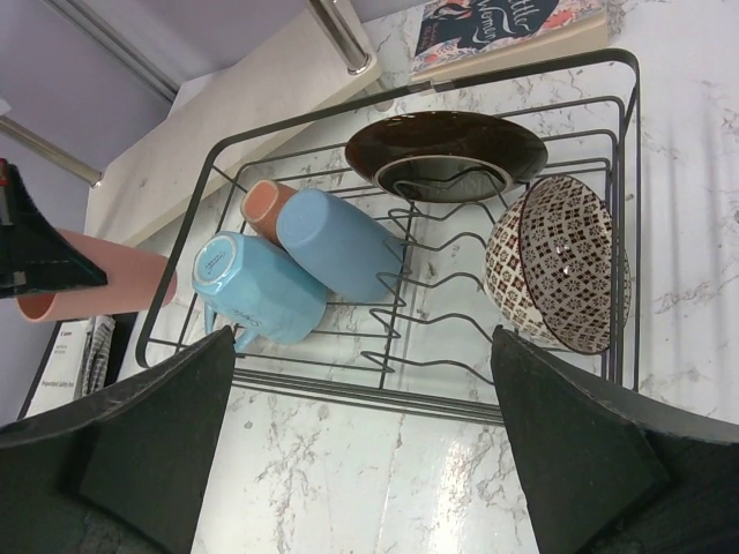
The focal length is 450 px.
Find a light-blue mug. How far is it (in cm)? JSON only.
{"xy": [247, 282], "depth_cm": 36.8}
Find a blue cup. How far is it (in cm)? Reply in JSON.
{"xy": [340, 245], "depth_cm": 35.5}
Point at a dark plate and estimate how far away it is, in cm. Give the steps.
Pixel: (424, 156)
Edges: (345, 156), (546, 156)
Size in the image = 546 − 345 = 201 px
True size ≈ 15.2 cm
Distance = focal length × true size / size in the image = 450 × 15.2 / 201 = 34.0 cm
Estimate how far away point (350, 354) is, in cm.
43.7
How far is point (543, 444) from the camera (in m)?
0.106
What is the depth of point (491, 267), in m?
0.285
